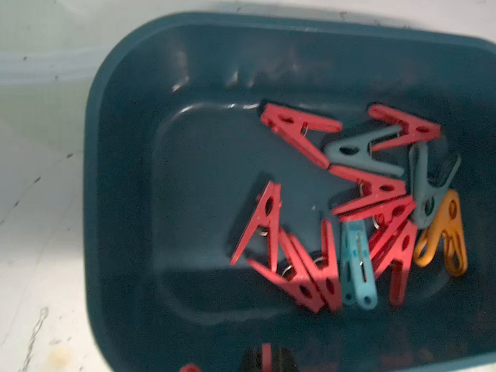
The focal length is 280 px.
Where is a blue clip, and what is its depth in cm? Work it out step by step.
Location: (357, 283)
Endpoints: (339, 268), (371, 263)
Apparent span = sqrt((371 - 339)^2 + (268 - 263)^2) = 32 px
Actual span ≈ 2.2 cm
Distance = focal length * actual span / apparent span = 280 * 2.2 / 32 = 19.2 cm
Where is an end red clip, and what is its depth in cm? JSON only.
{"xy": [268, 208], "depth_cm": 18.9}
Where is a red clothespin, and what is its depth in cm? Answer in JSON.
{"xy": [288, 121], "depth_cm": 19.5}
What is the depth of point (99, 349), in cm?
11.2
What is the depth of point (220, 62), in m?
0.15
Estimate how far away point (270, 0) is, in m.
0.20
